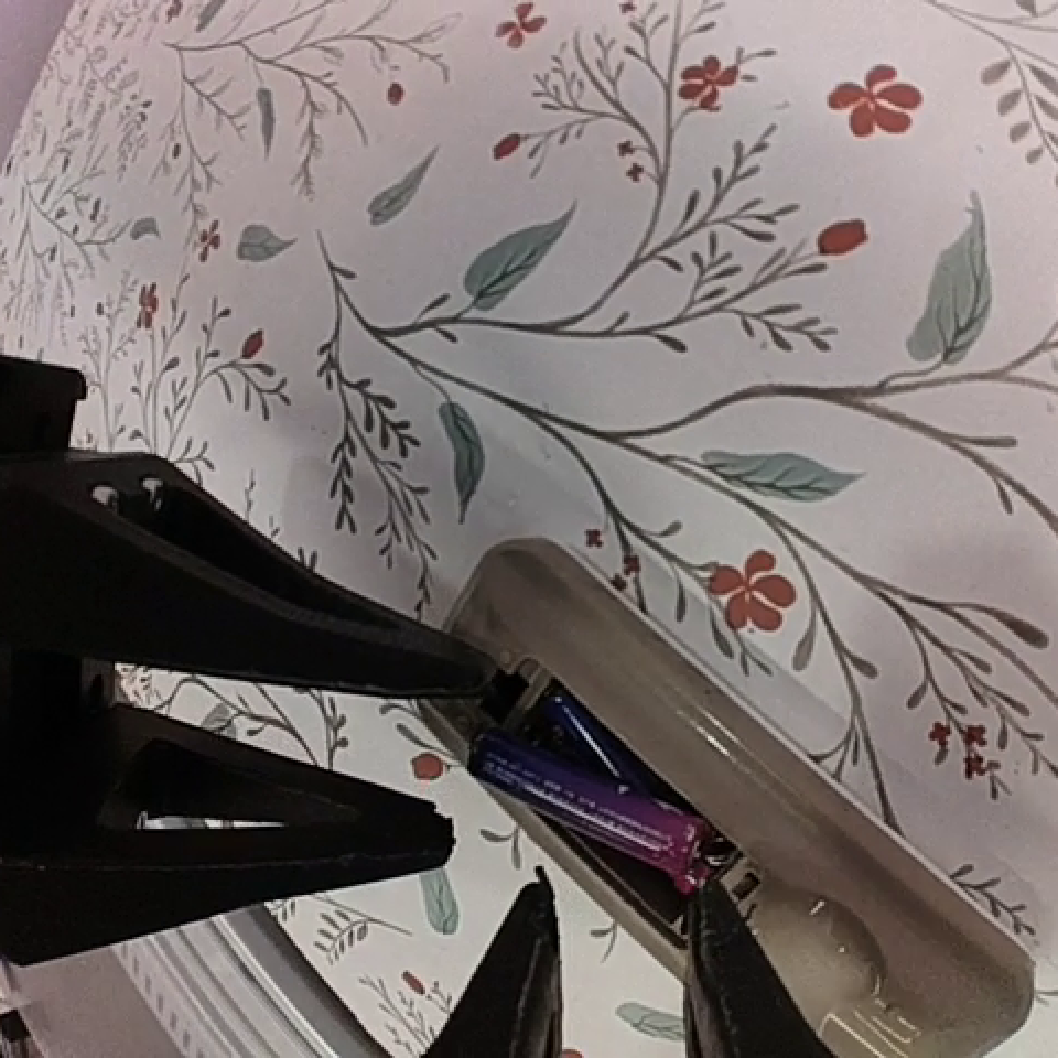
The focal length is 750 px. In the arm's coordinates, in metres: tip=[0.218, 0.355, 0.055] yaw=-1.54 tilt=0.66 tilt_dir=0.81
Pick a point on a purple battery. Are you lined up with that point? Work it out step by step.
Purple battery: pixel (642, 827)
Going straight down, the gripper lands at: (693, 842)
Error right in the picture ≈ -0.009 m
Error up in the picture ≈ 0.002 m
Picture right, in the arm's axes = (cos(yaw), sin(yaw)) = (cos(-1.54), sin(-1.54)) = (0.031, -1.000)
Picture up, in the arm's axes = (-sin(yaw), cos(yaw)) = (1.000, 0.031)
Move = error right × picture right + error up × picture up = -0.009 × (0.031, -1.000) + 0.002 × (1.000, 0.031) = (0.002, 0.009) m
Target = tip + move = (0.218, 0.355) + (0.002, 0.009) = (0.220, 0.364) m
Distance to move = √(0.002² + 0.009²) = 0.009 m
Lined up (within 0.02 m)? 0.009 < 0.02, so yes
